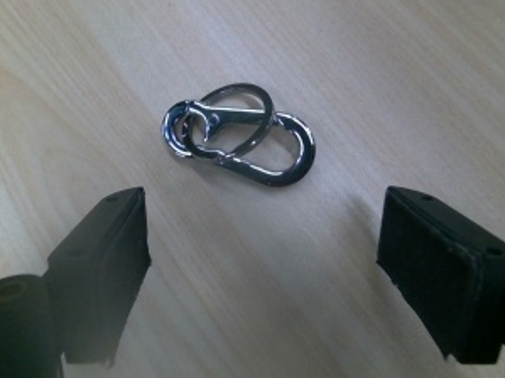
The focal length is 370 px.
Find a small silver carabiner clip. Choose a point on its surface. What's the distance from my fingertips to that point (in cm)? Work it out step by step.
Where the fingertips would meet: at (259, 210), depth ≈ 11.2 cm
Small silver carabiner clip: at (190, 110), depth ≈ 11.8 cm
Ahead = object depth − fingertip depth = 11.8 − 11.2 = 0.6 cm
Right of the fingertips ≈ -2.2 cm
Down from the fingertips ≈ -3.2 cm
Distance = √(ahead² + right² + down²) = √(0.6² + (-2.2)² + (-3.2)²) = 3.9 cm
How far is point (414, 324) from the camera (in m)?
0.112
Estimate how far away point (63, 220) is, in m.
0.125
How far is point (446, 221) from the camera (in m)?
0.074
